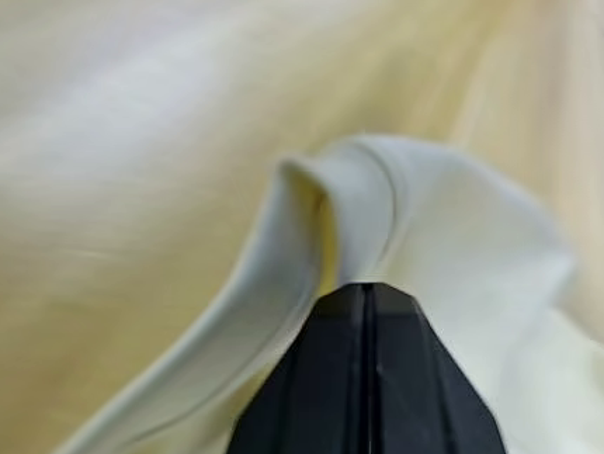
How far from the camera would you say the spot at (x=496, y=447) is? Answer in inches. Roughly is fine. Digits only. 2
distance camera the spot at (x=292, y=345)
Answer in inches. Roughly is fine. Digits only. 3
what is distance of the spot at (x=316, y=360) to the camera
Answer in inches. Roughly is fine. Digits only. 3
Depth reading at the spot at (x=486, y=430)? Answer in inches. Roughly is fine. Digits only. 2
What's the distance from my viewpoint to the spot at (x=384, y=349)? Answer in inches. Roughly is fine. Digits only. 3
